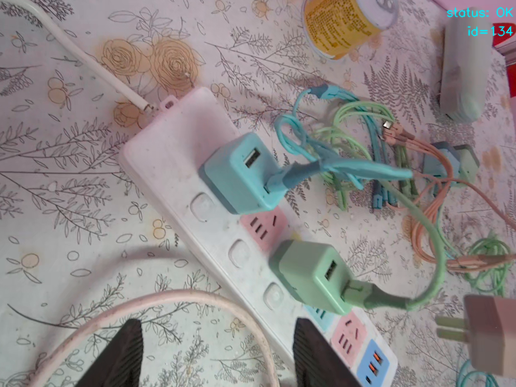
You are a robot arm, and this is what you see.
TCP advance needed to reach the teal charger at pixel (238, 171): 7.7 centimetres
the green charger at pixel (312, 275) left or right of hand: right
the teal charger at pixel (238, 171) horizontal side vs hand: right
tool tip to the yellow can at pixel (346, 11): 28.5 centimetres
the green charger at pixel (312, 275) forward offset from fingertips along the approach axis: 6.5 centimetres
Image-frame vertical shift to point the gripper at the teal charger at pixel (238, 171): up
